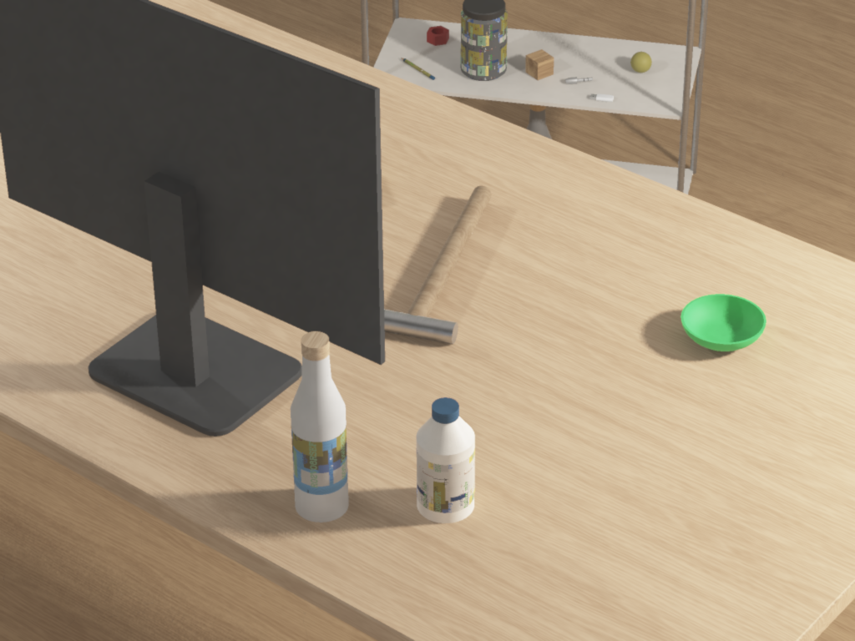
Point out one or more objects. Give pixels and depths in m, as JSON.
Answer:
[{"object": "monitor", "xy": [199, 189], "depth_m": 2.763}]

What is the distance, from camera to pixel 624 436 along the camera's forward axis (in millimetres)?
2843

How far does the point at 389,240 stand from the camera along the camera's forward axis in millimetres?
3168

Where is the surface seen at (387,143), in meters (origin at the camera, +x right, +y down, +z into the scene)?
(-0.055, -0.242, 3.357)

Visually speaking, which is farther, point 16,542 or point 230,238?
point 16,542

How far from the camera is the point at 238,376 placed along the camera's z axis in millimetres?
2922

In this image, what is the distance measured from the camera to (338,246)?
266.5 centimetres

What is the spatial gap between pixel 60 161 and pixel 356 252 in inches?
17.61

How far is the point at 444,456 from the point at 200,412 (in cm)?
35.1

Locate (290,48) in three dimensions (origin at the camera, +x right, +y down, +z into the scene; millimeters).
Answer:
(-200, -396, 3568)

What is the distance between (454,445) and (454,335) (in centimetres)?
34.0

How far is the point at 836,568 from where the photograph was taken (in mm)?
2657

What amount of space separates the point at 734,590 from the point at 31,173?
981 millimetres

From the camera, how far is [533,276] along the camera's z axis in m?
3.102

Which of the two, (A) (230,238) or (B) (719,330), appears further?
(B) (719,330)

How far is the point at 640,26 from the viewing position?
5299mm

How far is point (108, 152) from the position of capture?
9.286ft

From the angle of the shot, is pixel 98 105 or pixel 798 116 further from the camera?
pixel 798 116
